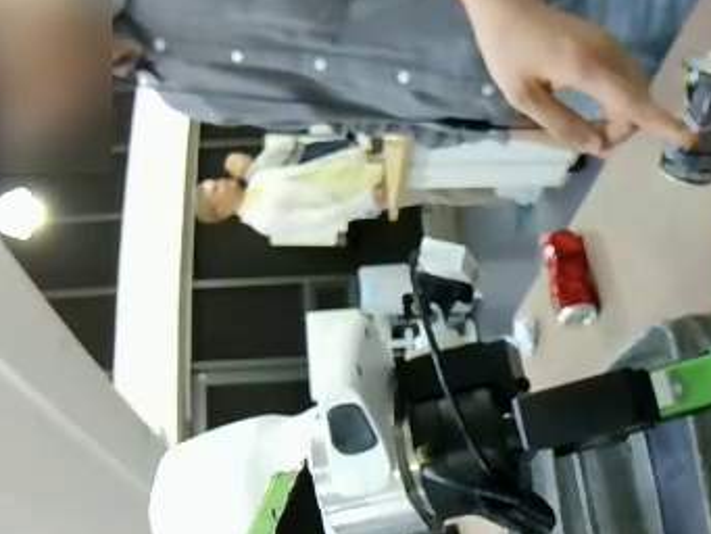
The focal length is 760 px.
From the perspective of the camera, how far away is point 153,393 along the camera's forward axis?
628.8 cm

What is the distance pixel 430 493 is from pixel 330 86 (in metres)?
0.54

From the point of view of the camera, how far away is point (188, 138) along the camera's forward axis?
7.31m

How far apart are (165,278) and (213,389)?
1.07 metres

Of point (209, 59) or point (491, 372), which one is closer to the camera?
point (491, 372)

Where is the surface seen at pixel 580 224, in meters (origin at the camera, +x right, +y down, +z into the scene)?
(0.302, -0.059, 1.001)

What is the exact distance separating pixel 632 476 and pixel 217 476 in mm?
546

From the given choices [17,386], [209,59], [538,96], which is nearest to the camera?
[538,96]

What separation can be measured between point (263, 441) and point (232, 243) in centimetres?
690.7

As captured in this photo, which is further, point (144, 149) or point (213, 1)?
point (144, 149)

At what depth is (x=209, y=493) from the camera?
430 millimetres

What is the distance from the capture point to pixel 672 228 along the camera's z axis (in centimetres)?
72.3

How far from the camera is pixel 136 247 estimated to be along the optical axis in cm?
681.1

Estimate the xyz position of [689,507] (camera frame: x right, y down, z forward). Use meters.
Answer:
(0.328, 0.242, 0.687)

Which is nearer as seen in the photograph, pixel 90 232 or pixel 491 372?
pixel 491 372

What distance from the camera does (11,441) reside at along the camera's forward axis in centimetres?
309.0

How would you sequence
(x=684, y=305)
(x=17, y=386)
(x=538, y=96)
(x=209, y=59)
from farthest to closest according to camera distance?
(x=17, y=386) > (x=209, y=59) > (x=684, y=305) > (x=538, y=96)

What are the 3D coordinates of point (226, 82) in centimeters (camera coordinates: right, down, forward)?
(-14.5, -20.2, 82.1)

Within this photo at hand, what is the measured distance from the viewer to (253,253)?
23.624 feet

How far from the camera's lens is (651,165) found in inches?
30.18

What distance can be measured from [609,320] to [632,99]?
484 mm

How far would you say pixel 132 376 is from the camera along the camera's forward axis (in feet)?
20.76

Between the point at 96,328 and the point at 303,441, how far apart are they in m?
6.42
